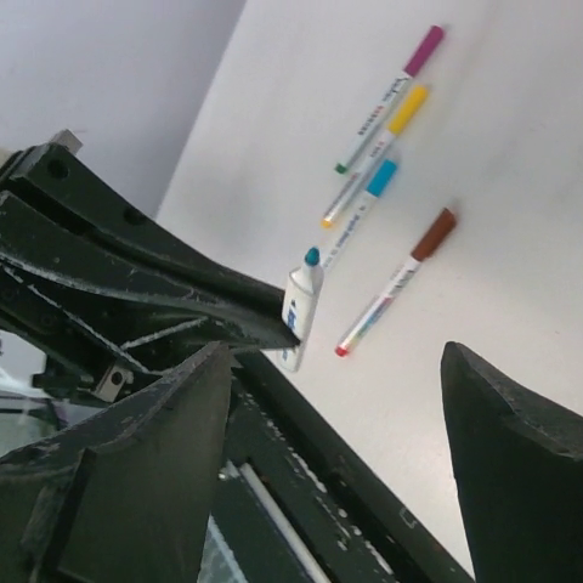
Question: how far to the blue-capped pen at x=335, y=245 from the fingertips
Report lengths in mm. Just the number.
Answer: 307

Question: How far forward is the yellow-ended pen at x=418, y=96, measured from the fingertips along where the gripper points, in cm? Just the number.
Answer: 30.1

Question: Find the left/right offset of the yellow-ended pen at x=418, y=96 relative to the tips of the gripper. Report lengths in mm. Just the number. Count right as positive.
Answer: +63

